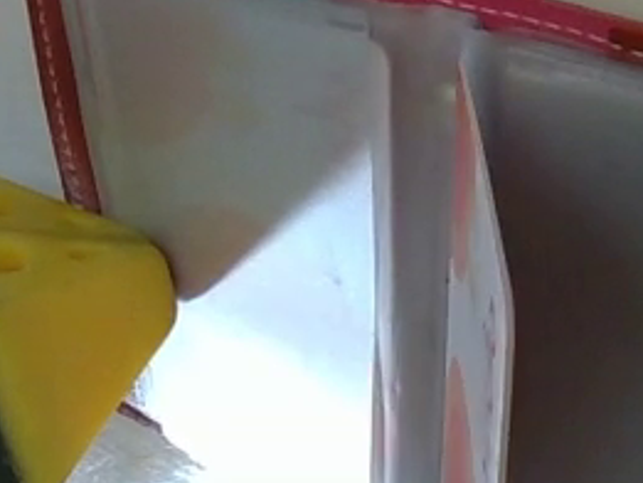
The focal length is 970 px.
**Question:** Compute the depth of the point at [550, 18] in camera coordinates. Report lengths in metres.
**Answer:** I'd say 0.112 metres.

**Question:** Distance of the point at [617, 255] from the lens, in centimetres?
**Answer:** About 11.6 centimetres.

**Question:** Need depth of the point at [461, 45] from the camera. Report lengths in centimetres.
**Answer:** That's 12.1 centimetres.

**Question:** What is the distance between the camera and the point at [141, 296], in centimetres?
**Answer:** 16.3 centimetres from the camera.

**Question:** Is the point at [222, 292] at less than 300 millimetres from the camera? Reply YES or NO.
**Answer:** YES.

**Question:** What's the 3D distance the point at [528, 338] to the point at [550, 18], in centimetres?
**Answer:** Around 4.4 centimetres, point to point.

